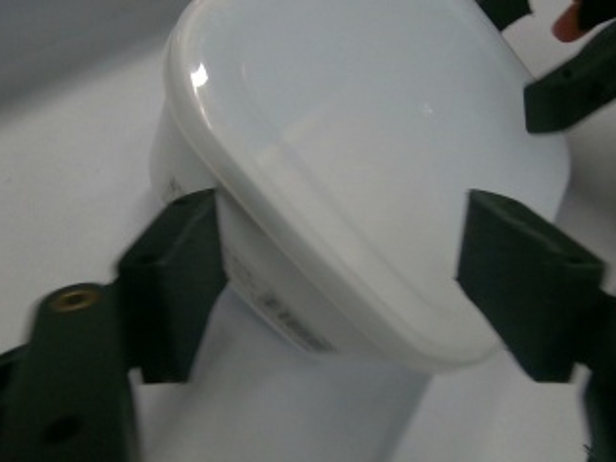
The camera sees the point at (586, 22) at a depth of 9 inches.
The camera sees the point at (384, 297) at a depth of 4 inches.
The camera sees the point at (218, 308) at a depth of 6 inches.
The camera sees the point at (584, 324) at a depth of 3 inches.
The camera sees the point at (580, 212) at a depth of 10 inches.
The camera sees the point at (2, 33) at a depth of 6 inches.
